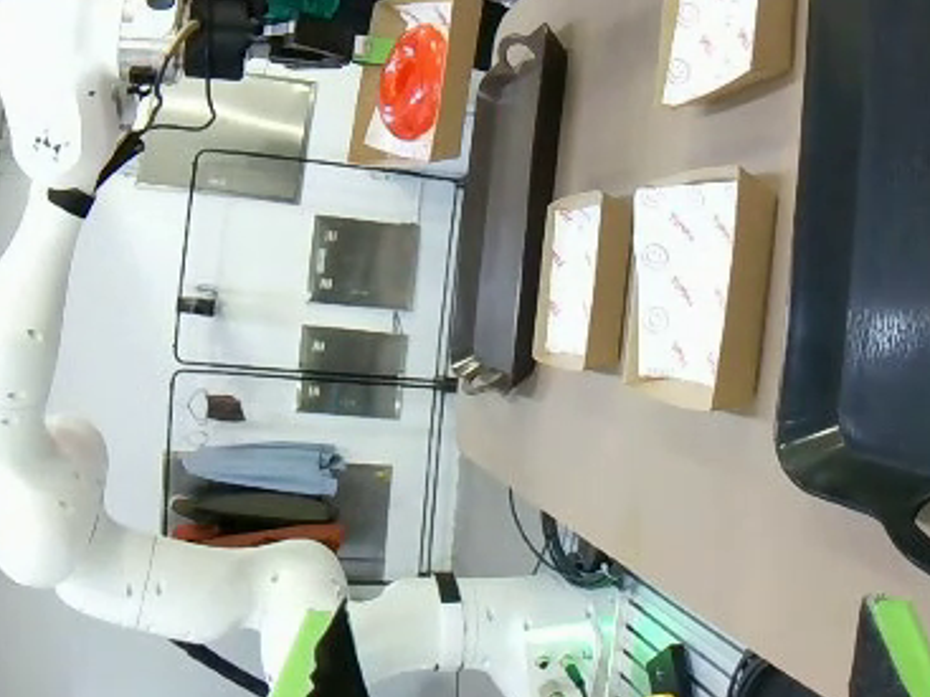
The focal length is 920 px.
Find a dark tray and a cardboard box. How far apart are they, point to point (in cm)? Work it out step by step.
Dark tray: pixel (500, 181), depth ~ 103.6 cm
Cardboard box: pixel (444, 138), depth ~ 63.4 cm
Difference across the image ~ 5.1 cm
Depth difference = 103.6 - 63.4 = 40.2 cm
Distance = sqrt(difference across the image**2 + depth difference**2) = sqrt(5.1**2 + 40.2**2) = 40.5 cm
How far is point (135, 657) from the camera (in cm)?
349.5
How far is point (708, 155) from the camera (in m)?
0.603
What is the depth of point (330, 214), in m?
3.947
